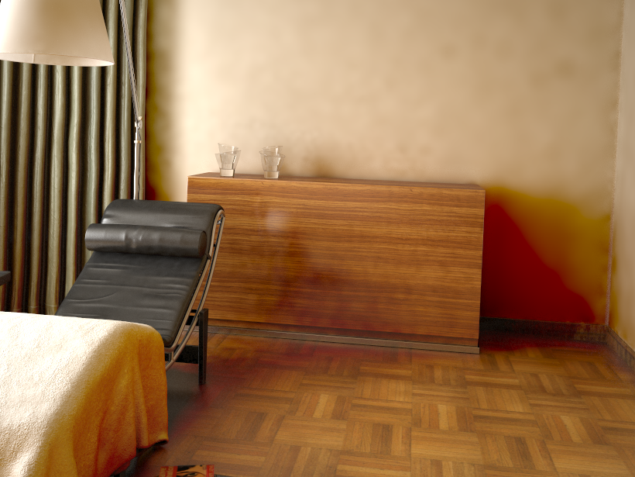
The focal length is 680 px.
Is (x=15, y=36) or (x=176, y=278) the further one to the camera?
(x=176, y=278)

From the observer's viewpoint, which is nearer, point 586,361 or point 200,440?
point 200,440

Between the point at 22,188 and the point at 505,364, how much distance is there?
280 centimetres

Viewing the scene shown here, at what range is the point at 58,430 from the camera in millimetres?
1954

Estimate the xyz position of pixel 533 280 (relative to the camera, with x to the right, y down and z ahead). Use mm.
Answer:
(1296, 247, 4171)

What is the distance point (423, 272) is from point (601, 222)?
1158 mm

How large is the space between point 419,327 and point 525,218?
37.5 inches

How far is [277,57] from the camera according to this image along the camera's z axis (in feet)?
13.7

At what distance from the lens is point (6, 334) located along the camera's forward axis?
226 cm

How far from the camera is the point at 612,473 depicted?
257 cm

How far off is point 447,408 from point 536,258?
4.69 ft

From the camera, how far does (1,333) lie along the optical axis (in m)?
2.27

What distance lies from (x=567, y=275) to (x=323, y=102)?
5.90 feet

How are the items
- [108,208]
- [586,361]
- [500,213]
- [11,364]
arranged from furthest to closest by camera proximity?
[500,213] > [586,361] > [108,208] > [11,364]

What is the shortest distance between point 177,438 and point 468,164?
7.69 feet

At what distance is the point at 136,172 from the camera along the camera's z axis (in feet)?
12.0

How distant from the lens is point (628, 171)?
12.4 feet

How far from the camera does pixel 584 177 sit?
403 centimetres

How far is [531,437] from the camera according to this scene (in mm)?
2835

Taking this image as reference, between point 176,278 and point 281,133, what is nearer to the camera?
point 176,278

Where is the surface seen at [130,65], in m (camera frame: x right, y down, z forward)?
(-0.96, -0.88, 3.42)

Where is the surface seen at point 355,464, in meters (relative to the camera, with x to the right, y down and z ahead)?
(0.13, 0.80, 2.57)

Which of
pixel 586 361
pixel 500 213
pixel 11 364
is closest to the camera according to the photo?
pixel 11 364
